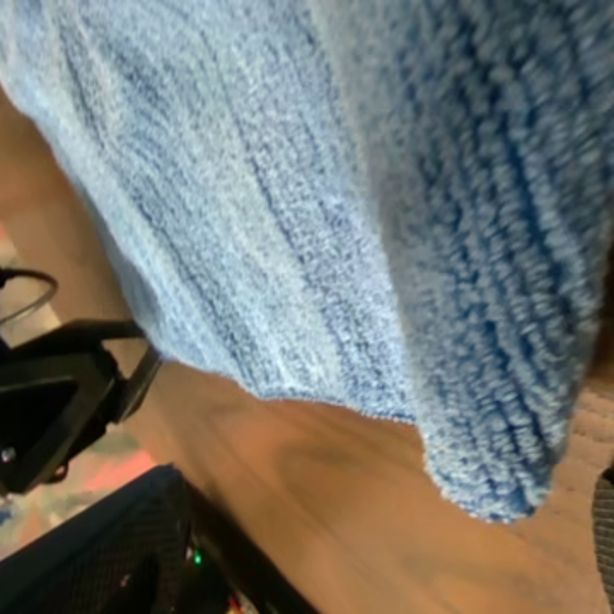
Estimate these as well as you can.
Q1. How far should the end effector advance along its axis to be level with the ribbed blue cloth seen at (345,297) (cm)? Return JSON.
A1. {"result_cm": 3.8}

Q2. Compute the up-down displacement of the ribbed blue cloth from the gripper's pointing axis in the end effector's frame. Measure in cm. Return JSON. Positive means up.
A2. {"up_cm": 2.2}

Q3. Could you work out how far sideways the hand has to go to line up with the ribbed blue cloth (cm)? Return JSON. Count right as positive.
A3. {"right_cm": -1.0}

